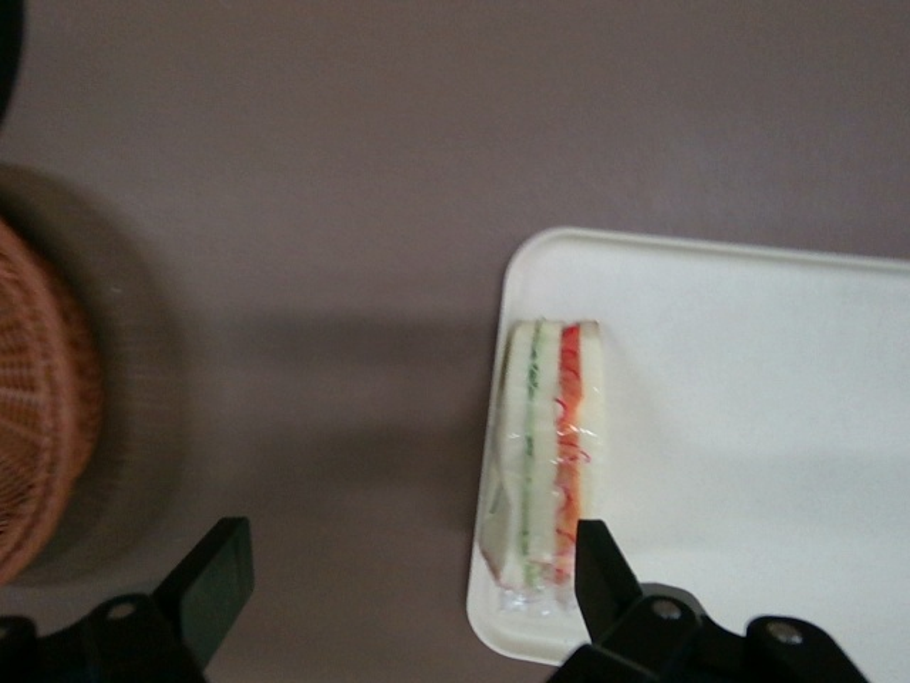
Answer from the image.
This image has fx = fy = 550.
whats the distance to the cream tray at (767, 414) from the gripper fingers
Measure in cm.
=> 24.4
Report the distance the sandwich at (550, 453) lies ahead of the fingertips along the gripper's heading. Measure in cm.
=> 10.4
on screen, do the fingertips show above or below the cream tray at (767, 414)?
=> below
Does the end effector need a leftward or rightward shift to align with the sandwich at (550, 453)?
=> right
